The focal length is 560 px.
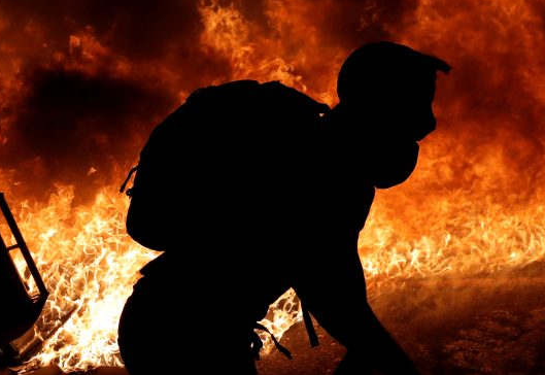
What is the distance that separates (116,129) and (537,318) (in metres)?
5.71

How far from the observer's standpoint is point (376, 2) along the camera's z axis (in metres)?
8.15

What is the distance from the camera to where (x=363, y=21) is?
26.9 ft

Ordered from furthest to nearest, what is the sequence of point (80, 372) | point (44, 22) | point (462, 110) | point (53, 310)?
point (44, 22), point (462, 110), point (53, 310), point (80, 372)

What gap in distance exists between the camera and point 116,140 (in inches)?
303

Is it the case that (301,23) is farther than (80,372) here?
Yes

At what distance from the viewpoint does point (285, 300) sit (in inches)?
250

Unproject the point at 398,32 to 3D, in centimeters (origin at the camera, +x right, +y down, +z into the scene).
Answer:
(176, -217, 796)

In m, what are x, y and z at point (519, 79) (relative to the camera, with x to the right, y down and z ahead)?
(3.27, -1.42, 7.50)

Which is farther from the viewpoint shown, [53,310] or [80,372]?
[53,310]

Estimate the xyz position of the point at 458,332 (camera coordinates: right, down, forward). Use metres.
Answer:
(1.90, 1.48, 5.73)

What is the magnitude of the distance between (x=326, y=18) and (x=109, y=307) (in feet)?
17.1

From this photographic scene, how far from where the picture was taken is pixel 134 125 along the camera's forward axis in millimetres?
7764

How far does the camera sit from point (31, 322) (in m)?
4.92

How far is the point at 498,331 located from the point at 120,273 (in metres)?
4.09

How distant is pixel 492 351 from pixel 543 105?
144 inches

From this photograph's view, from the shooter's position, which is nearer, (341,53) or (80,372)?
(80,372)

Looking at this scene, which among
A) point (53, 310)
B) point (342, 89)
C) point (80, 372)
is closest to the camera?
point (342, 89)

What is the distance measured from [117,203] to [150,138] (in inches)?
196

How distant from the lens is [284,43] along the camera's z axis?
8305 mm

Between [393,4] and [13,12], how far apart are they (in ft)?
22.9

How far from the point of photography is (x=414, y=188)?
705 centimetres

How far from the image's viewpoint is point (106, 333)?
5754 millimetres
